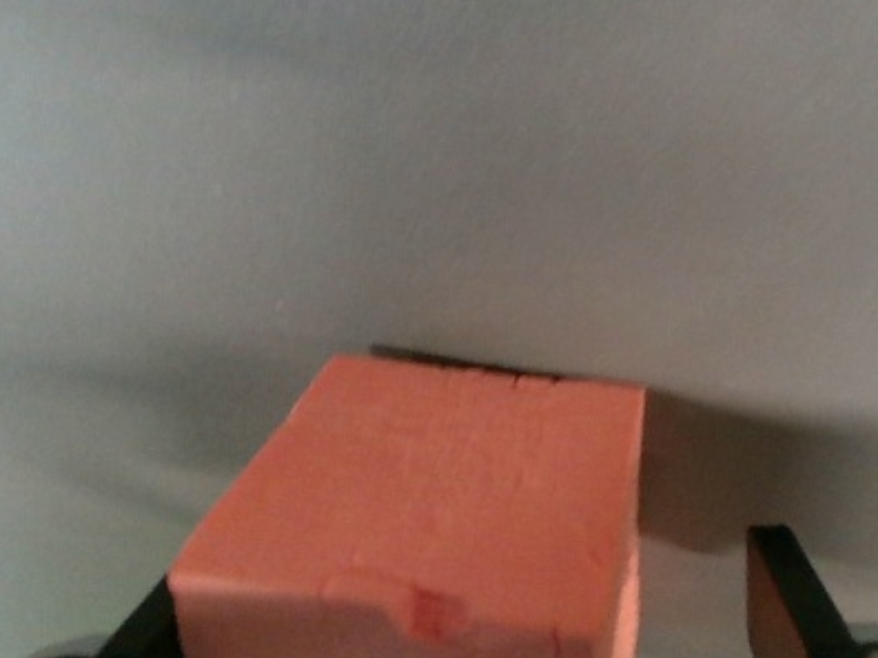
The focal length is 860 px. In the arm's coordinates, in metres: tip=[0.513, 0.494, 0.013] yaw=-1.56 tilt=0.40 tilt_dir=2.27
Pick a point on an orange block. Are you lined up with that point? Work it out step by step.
Orange block: at (422, 568)
Spot straight below the gripper: (516, 513)
Offset right in the picture ≈ 0.007 m (as if seen from straight overhead; perspective puts the point's pixel left of the landing spot)
Offset up in the picture ≈ 0.034 m (as if seen from straight overhead; perspective puts the point's pixel below the landing spot)
Picture right, in the arm's axes = (cos(yaw), sin(yaw)) = (cos(-1.56), sin(-1.56)) = (0.011, -1.000)
Picture up, in the arm's axes = (-sin(yaw), cos(yaw)) = (1.000, 0.011)
Move = offset right · picture right + offset up · picture up = 0.007 · (0.011, -1.000) + 0.034 · (1.000, 0.011) = (0.034, -0.007) m
Goal = tip + move = (0.513, 0.494) + (0.034, -0.007) = (0.547, 0.487) m
Length of the move = √(0.034² + (-0.007)²) = 0.035 m
Lined up (within 0.02 m)? 0.035 ≥ 0.02, so no
